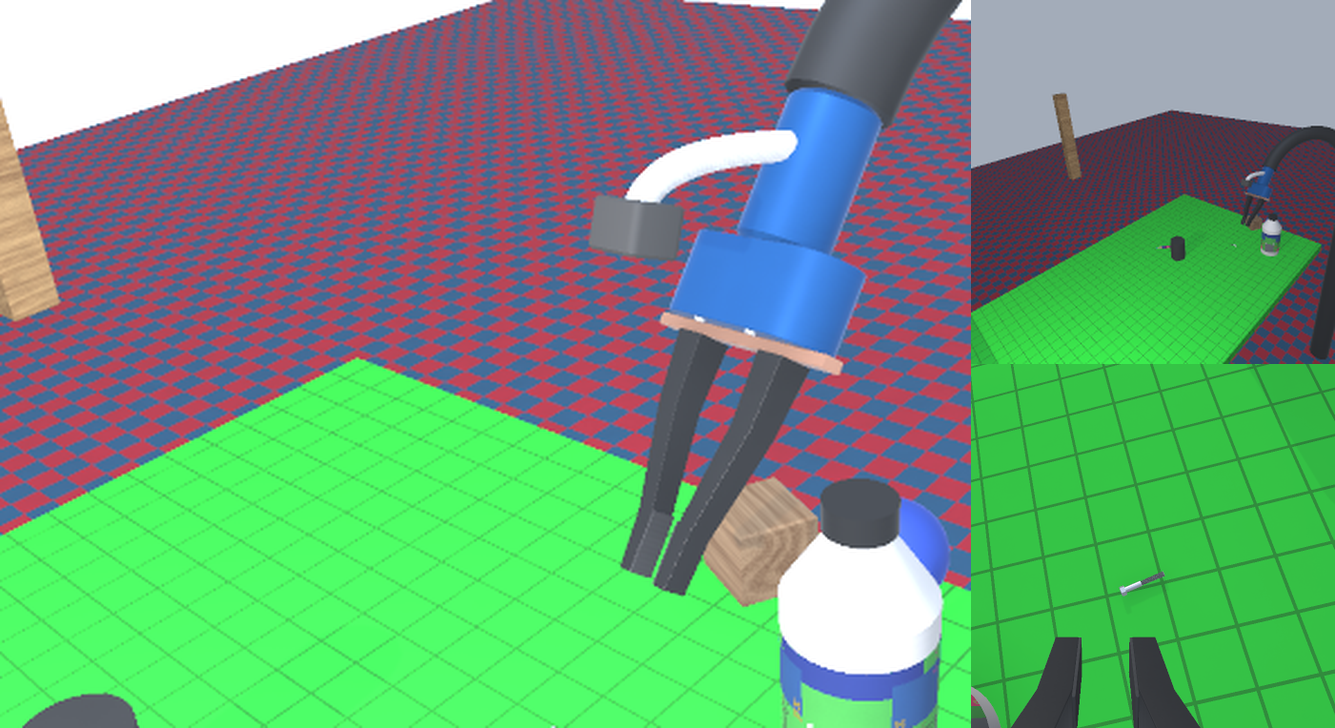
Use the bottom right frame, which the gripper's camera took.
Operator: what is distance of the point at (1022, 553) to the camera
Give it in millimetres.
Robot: about 237 mm
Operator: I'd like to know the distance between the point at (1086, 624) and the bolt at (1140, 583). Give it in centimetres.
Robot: about 3.5 cm
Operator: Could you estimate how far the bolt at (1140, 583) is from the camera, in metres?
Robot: about 0.226 m
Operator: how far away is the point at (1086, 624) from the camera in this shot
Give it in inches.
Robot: about 8.8 in
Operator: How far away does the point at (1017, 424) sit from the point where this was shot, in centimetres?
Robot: about 26.7 cm
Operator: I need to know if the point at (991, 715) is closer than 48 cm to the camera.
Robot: yes
